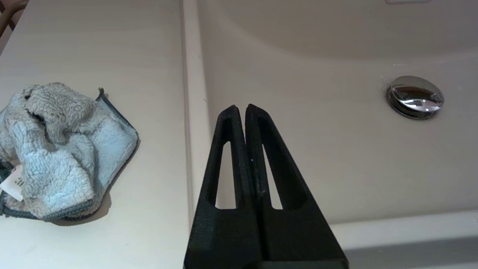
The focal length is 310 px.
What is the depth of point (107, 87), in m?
0.349
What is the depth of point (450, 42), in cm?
44.0
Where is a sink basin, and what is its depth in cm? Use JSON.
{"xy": [304, 36], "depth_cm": 44.5}
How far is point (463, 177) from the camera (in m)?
0.314
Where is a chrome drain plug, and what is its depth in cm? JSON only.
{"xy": [416, 98], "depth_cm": 38.5}
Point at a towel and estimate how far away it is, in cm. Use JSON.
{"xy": [59, 134], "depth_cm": 26.0}
